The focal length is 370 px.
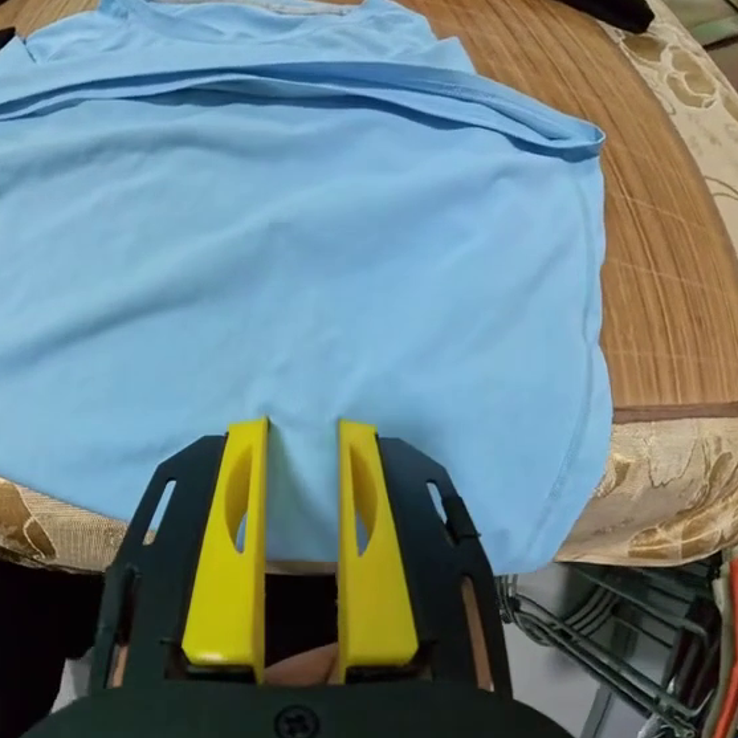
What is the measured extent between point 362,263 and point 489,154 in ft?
0.414

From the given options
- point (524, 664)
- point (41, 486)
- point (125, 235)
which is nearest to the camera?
point (41, 486)

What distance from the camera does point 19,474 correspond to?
0.456 feet

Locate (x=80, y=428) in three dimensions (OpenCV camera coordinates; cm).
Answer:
(-15.1, 2.6, 15.3)

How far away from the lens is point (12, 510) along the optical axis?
0.137 meters

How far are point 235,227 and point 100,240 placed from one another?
0.274 ft

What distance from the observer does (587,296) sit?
220 millimetres

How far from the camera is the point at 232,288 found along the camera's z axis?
185 mm

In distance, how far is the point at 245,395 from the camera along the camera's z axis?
17.3 cm

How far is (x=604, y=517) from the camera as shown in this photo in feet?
0.763

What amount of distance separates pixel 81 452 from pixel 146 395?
4.9cm

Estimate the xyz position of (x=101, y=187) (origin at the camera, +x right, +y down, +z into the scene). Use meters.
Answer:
(-0.163, -0.127, 0.184)

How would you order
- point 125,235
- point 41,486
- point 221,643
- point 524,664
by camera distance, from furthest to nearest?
point 524,664 > point 125,235 > point 41,486 > point 221,643

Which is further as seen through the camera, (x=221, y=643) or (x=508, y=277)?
(x=508, y=277)

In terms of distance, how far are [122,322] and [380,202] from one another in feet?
0.531

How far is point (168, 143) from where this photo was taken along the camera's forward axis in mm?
198

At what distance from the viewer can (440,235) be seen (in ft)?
0.703

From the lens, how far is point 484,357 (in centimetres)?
19.8

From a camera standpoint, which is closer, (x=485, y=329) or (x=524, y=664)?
(x=485, y=329)

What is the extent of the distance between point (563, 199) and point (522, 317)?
106 millimetres

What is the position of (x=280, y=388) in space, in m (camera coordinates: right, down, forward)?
(-0.043, 0.009, 0.177)

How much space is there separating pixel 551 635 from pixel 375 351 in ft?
2.479
